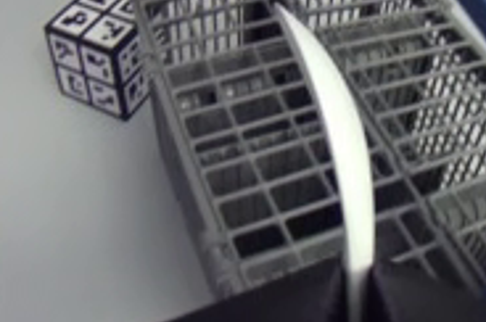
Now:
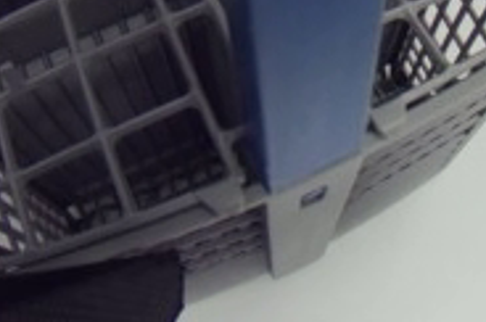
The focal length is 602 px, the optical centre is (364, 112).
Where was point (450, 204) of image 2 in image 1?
out of view
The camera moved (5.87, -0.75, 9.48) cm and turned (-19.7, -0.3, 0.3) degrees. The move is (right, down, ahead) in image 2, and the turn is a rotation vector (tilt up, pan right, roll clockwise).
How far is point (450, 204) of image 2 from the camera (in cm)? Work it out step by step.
Match in image 1: out of view, so can't triangulate
Depth by eye: about 23.2 cm
